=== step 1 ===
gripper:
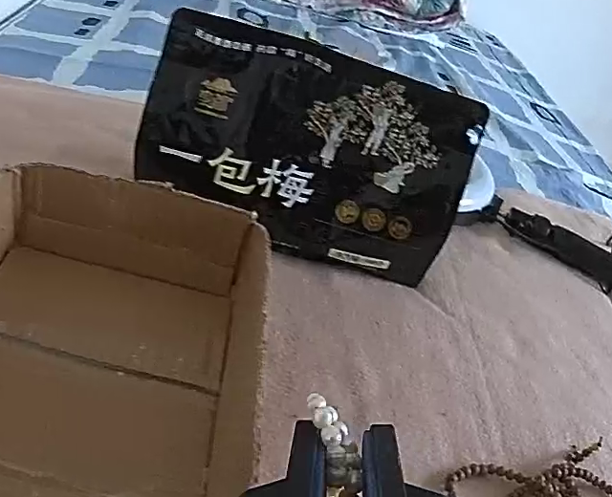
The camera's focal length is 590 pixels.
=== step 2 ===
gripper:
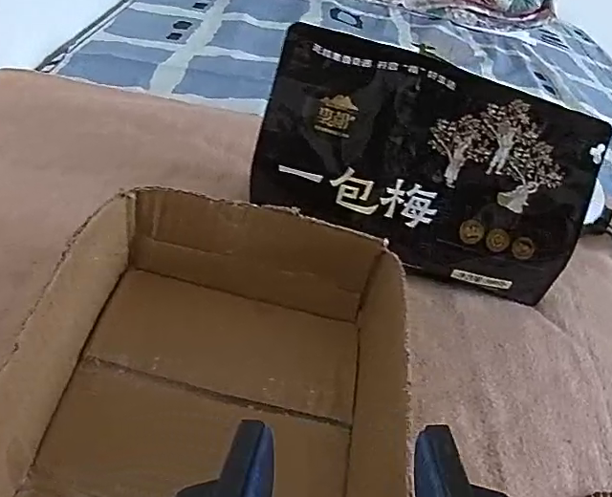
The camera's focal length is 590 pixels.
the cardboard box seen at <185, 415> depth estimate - 292 mm.
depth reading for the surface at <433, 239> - 407 mm.
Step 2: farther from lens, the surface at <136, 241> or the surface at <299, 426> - The surface at <136, 241>.
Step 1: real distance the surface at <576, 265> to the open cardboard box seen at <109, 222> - 453 mm.
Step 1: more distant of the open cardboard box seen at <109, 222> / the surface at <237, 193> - The surface at <237, 193>.
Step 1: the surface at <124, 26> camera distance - 770 mm.
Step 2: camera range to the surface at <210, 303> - 357 mm.
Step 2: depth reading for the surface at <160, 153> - 479 mm.
